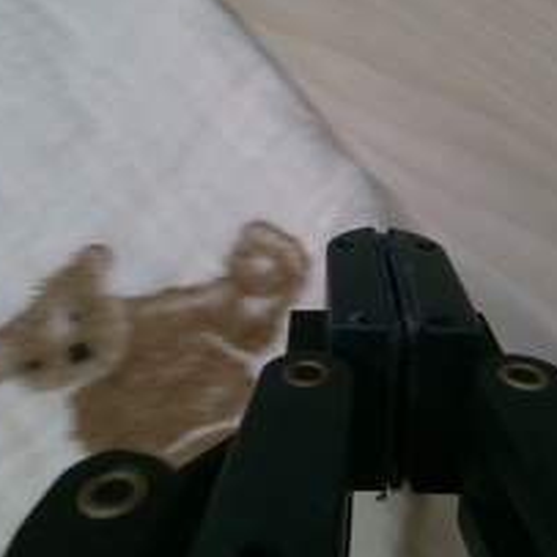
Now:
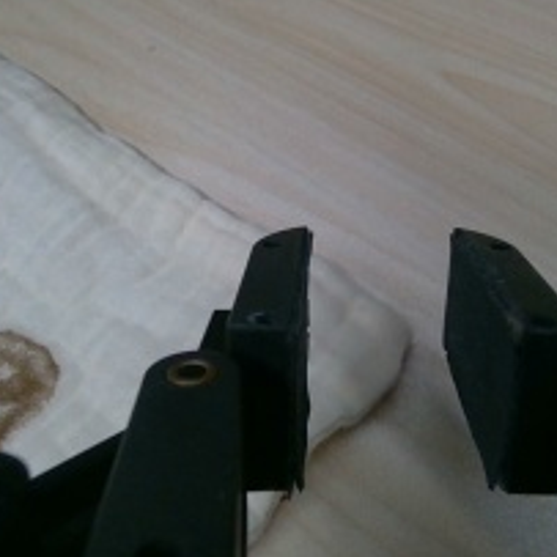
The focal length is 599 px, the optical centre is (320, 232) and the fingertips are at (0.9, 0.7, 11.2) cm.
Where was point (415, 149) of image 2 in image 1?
out of view
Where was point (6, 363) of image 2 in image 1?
[266, 255]
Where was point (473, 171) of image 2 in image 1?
out of view
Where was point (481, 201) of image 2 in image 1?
out of view
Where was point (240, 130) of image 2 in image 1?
[496, 77]
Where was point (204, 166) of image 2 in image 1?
[460, 106]
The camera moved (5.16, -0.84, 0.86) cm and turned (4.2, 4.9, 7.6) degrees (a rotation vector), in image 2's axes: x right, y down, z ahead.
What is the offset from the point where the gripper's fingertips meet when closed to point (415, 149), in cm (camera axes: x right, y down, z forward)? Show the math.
Match in image 1: out of view, so can't triangulate
Estimated depth ~ 15.6 cm
Right of the camera = (x - centre x) * depth / focal length = (415 - 320) * 15.6 / 599 = 2.5 cm
Down from the camera = (y - centre y) * depth / focal length = (149 - 232) * 15.6 / 599 = -2.2 cm
From the fingertips = (right, down, depth) - fingertips = (2.5, -2.2, 15.6) - (0.9, 0.7, 11.2) = (1.6, -2.9, 4.4) cm
Is that point where the fingertips would close? no
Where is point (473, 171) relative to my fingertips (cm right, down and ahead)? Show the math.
Match in image 1: out of view, so can't triangulate
Estimated depth ~ 15.1 cm
Right of the camera = (x - centre x) * depth / focal length = (473 - 320) * 15.1 / 599 = 3.9 cm
Down from the camera = (y - centre y) * depth / focal length = (171 - 232) * 15.1 / 599 = -1.5 cm
From the fingertips = (right, down, depth) - fingertips = (3.9, -1.5, 15.1) - (0.9, 0.7, 11.2) = (3.0, -2.2, 3.9) cm
Is that point where the fingertips would close? no
